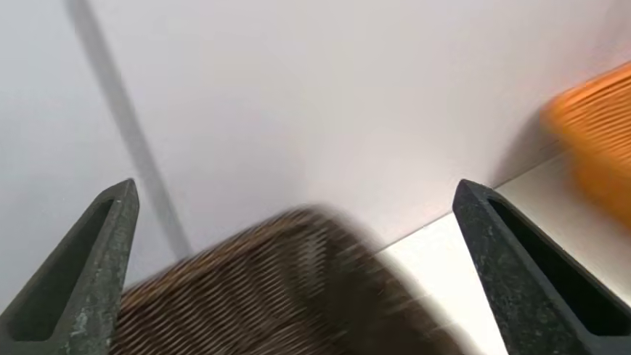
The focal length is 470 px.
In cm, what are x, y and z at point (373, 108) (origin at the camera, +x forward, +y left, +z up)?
(33.3, -3.8, 4.7)

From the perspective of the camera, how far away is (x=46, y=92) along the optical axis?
7.99 inches

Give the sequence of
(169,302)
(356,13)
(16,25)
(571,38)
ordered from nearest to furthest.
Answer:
(16,25) < (356,13) < (169,302) < (571,38)

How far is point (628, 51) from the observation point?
48.2 cm

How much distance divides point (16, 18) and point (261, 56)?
0.397ft

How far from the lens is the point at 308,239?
338mm

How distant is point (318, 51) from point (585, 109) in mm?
303

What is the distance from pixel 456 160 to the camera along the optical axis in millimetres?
426

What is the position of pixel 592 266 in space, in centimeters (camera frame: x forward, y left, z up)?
(41.7, -22.9, -7.6)

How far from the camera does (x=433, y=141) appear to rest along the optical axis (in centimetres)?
39.3

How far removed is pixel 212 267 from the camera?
30.9cm

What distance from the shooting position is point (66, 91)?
20.8 cm

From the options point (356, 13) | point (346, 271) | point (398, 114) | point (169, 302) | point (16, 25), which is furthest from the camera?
point (398, 114)

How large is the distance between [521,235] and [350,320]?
245 mm

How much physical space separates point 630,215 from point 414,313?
24.9 cm

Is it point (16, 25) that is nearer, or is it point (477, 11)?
point (16, 25)

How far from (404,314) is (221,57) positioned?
18.3 centimetres

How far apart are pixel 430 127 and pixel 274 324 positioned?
19.8cm

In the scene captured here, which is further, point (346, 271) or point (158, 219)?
point (346, 271)

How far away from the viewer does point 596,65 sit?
1.532 feet

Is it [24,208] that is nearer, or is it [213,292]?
[24,208]

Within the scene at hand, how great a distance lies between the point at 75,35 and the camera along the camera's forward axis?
0.651 ft

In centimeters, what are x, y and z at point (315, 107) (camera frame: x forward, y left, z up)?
(30.2, 0.1, 4.4)
